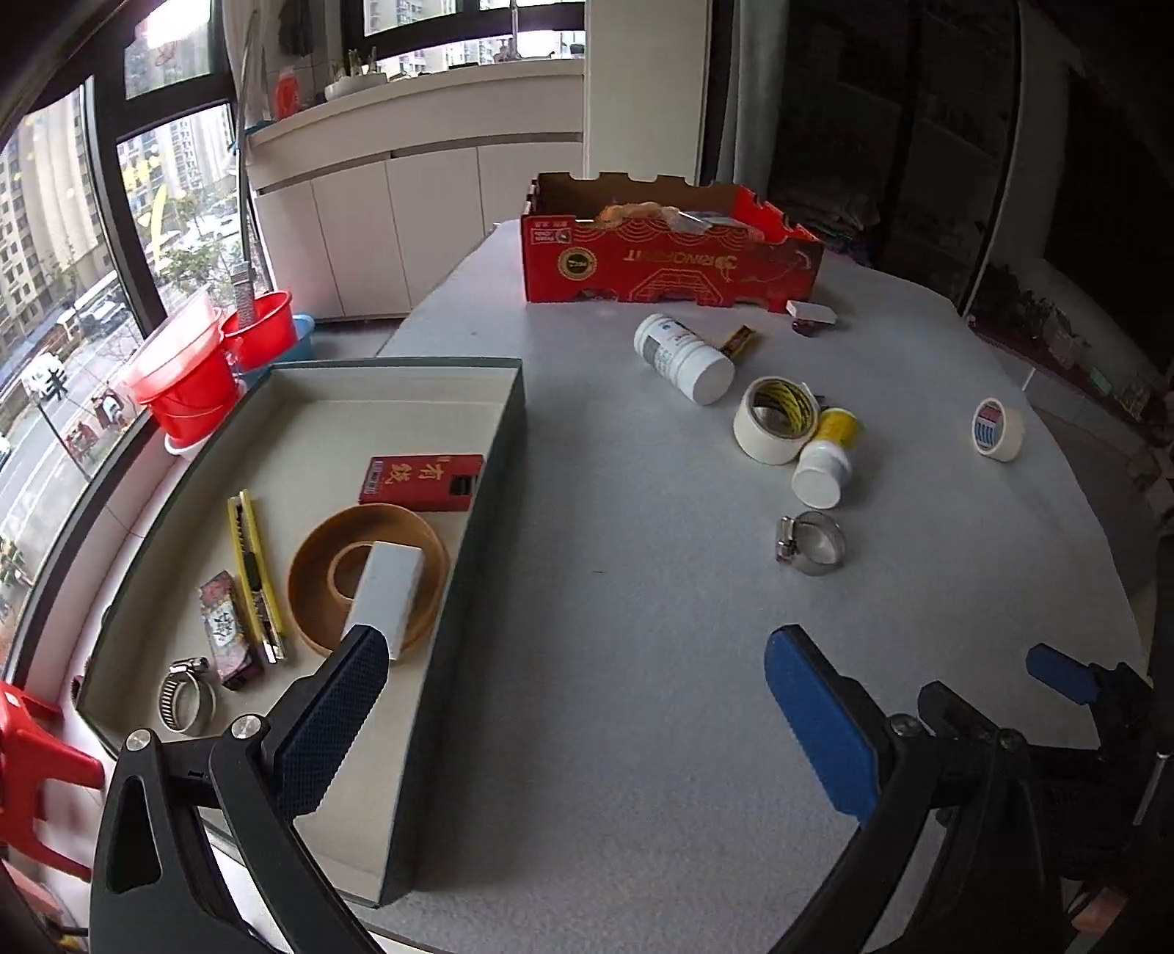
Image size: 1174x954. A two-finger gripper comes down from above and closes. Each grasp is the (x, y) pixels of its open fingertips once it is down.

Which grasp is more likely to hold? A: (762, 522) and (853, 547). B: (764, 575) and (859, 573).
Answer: A

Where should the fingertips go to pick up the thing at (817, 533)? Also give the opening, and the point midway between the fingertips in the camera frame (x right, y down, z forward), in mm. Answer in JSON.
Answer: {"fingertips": [[756, 539], [849, 540]], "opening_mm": 60, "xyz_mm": [126, 21, 224]}

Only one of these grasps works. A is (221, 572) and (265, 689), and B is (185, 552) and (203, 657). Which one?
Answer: A

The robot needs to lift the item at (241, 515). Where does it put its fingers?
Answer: [[194, 611], [285, 557]]

